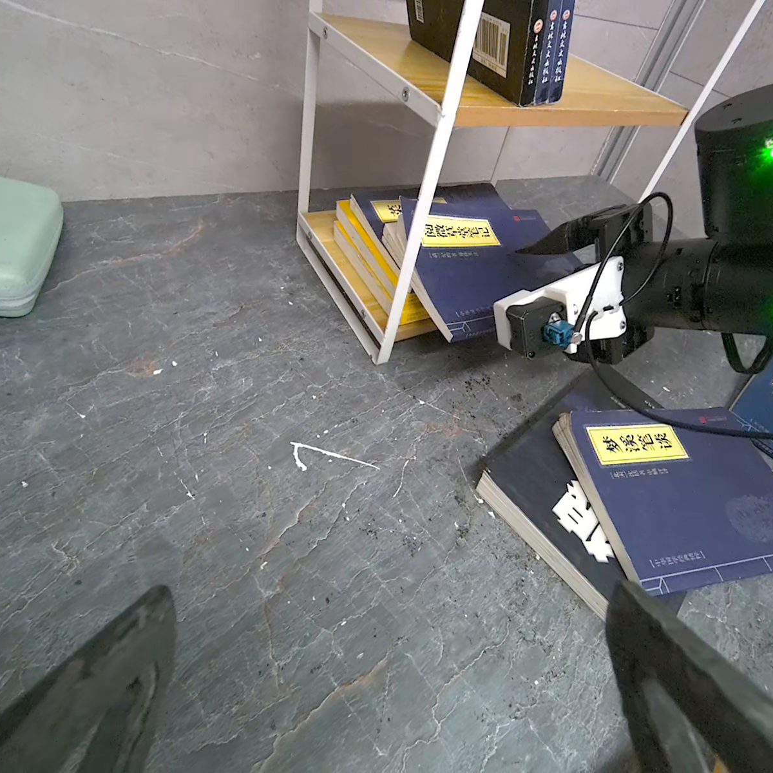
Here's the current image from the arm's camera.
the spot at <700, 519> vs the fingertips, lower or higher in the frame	higher
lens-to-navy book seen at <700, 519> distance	33.2 cm
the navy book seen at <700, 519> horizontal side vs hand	right
